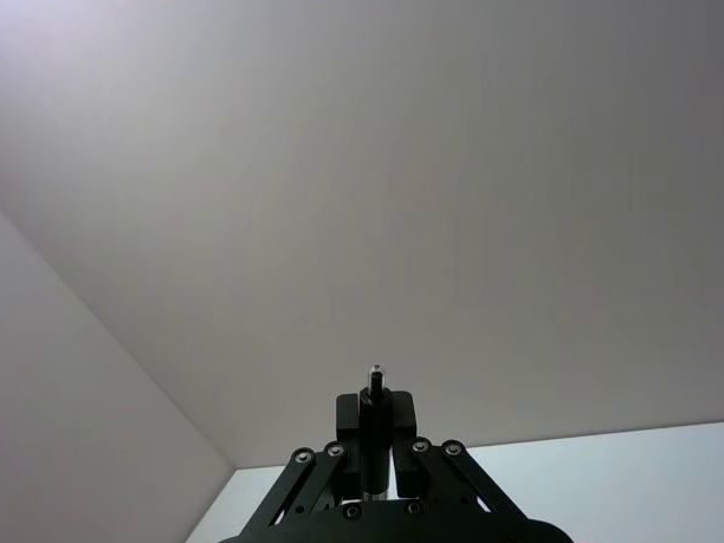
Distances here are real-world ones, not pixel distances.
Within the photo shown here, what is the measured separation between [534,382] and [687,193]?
0.267 metres

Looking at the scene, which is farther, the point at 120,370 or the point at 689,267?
the point at 120,370

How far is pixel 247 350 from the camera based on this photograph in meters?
0.736

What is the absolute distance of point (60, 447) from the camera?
2.425 feet

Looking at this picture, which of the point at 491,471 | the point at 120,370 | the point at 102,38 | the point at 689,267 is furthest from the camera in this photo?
the point at 120,370

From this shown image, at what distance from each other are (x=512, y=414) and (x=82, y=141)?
2.204ft

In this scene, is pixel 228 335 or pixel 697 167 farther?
pixel 228 335

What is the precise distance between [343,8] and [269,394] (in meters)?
0.594

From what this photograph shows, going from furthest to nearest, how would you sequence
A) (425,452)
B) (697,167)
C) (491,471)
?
1. (491,471)
2. (697,167)
3. (425,452)

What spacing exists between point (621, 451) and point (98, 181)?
751 millimetres

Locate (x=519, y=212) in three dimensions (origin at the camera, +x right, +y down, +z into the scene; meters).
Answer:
(0.150, -0.056, 0.442)

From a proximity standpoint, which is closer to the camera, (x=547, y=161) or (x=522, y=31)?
(x=522, y=31)

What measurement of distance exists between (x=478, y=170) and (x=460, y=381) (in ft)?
0.923

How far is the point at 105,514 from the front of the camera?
2.504 ft

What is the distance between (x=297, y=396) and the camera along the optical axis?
0.753 metres

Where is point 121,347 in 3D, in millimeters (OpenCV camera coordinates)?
(-456, 144, 881)

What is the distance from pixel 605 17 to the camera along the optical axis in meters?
0.336

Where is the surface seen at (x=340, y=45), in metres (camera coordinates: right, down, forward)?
(-0.020, -0.207, 0.423)

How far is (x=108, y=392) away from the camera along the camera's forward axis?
83.5 cm

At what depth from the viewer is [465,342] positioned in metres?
0.555

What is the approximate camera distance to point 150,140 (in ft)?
1.887

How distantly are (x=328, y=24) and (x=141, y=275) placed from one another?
50.9 cm

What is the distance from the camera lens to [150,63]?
0.512m
